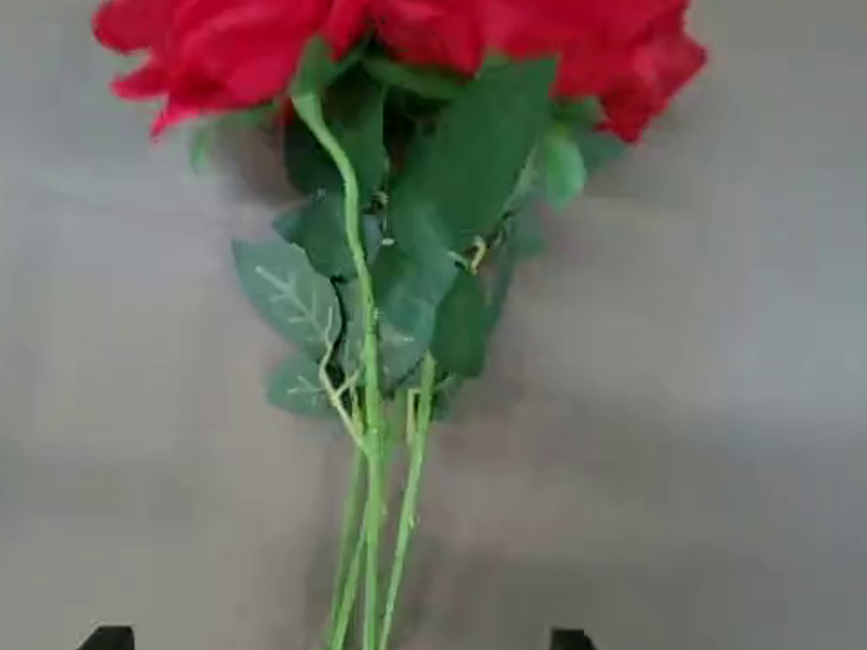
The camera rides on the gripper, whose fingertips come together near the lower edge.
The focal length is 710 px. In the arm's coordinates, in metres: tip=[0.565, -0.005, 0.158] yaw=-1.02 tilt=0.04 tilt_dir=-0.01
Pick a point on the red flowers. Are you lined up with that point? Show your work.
Red flowers: pixel (390, 238)
Going straight down, the gripper lands at: (363, 501)
Offset right in the image: about 0.011 m
Offset up in the image: about 0.101 m
Image right, in the arm's axes = (cos(yaw), sin(yaw)) = (cos(-1.02), sin(-1.02)) = (0.523, -0.852)
Image up, in the arm's axes = (-sin(yaw), cos(yaw)) = (0.852, 0.523)
Move = offset right * image right + offset up * image up = 0.011 * (0.523, -0.852) + 0.101 * (0.852, 0.523) = (0.092, 0.043) m
Target = tip + move = (0.565, -0.005) + (0.092, 0.043) = (0.657, 0.038) m
Distance to move = sqrt(0.092^2 + 0.043^2) = 0.102 m
Lined up (within 0.02 m)? 0.102 >= 0.02, so no
